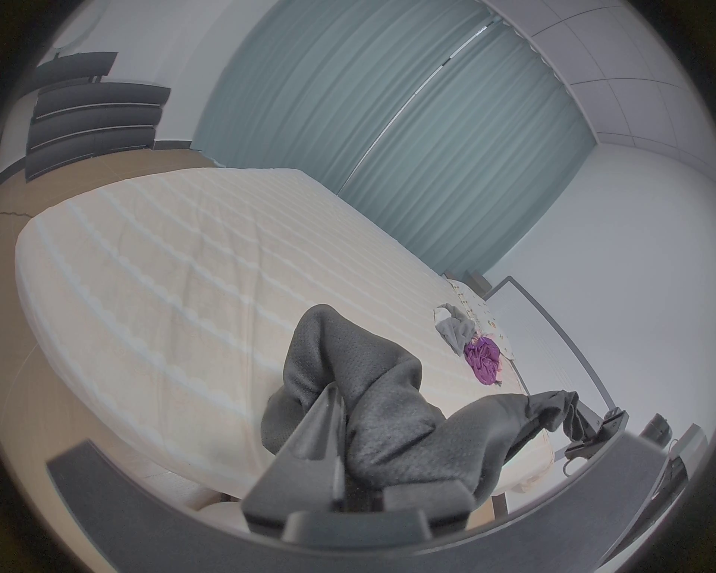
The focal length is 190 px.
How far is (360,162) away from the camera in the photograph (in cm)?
143.2

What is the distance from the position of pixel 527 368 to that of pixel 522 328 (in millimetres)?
316

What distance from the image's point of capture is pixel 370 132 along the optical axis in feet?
4.252

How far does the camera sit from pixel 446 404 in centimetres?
40.8

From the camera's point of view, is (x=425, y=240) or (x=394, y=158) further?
(x=425, y=240)

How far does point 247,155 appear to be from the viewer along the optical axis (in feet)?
4.676

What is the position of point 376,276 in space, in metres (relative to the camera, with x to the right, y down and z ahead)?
(0.069, -0.032, 0.677)

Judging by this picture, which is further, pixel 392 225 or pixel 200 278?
pixel 392 225

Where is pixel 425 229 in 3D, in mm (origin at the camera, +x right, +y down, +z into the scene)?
(628, -524, 1692)

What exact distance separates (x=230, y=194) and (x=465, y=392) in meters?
0.912

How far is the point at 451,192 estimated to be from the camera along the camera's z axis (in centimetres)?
148.9

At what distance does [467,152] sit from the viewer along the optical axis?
1290 millimetres

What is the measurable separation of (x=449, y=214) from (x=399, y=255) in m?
0.868

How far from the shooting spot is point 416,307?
2.343 ft

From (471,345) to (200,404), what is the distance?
2.693 feet

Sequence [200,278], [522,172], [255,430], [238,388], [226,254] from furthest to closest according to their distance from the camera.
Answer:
[522,172], [226,254], [200,278], [238,388], [255,430]

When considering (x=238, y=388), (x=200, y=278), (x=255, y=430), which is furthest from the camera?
(x=200, y=278)

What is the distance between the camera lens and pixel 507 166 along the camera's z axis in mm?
1289

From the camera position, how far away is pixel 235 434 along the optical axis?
6.06 inches

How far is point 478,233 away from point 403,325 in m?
1.649

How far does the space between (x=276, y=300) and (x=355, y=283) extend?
26.1 centimetres

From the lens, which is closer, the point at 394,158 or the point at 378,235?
the point at 378,235

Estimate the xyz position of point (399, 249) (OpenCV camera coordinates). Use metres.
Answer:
(0.281, -0.246, 1.272)
